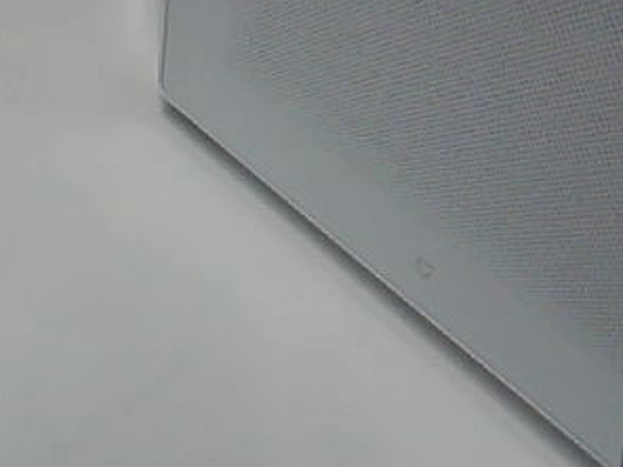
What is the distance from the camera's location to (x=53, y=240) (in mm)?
476

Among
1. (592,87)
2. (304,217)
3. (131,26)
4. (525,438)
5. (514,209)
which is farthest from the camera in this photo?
(131,26)

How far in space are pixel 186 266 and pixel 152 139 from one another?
85 mm

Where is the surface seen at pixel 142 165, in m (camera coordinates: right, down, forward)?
(-0.085, -0.034, 0.516)

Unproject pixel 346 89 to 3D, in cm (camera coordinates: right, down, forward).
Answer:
(1.4, -5.9, 43.0)

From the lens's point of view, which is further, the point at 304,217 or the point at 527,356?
the point at 304,217

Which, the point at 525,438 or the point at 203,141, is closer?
the point at 525,438

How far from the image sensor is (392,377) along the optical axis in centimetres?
45.4

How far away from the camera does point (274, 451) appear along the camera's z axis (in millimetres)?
421

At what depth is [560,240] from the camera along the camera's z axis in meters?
0.38

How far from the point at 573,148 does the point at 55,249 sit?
0.24 meters

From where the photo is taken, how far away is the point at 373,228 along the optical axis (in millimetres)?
461

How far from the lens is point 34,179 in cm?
50.0

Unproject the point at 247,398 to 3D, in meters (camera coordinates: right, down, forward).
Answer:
(-0.027, 0.070, 0.436)

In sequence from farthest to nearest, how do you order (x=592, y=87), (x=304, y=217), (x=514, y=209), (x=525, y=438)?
(x=304, y=217), (x=525, y=438), (x=514, y=209), (x=592, y=87)

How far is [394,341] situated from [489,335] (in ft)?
0.15

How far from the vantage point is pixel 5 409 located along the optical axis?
41.5 centimetres

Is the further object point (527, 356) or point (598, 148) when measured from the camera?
point (527, 356)

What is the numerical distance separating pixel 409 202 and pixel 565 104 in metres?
0.10

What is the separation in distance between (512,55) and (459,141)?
0.05 meters

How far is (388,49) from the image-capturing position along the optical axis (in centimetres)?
40.2

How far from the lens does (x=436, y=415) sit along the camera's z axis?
1.460 ft

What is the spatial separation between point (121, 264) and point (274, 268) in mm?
72
